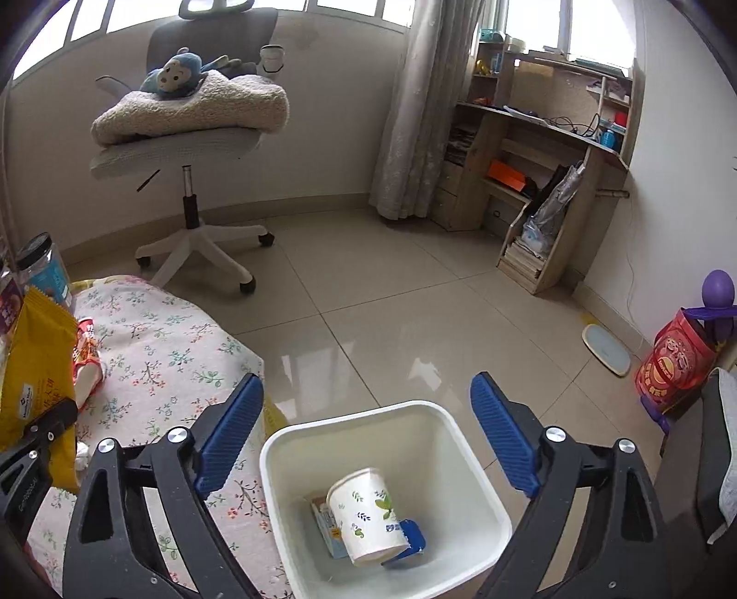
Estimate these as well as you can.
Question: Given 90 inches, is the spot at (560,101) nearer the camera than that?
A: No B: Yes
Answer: B: Yes

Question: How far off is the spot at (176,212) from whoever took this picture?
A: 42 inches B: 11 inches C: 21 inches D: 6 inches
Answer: A: 42 inches

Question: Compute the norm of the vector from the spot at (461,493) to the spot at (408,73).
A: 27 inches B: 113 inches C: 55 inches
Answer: C: 55 inches

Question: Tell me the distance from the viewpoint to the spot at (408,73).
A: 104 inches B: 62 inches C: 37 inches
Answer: C: 37 inches

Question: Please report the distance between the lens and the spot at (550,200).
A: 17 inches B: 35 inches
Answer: B: 35 inches

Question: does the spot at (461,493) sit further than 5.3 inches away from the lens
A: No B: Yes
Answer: B: Yes

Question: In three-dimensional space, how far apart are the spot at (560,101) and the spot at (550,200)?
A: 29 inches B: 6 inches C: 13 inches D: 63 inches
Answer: A: 29 inches

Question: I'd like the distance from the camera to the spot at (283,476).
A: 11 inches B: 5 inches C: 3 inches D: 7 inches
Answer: A: 11 inches

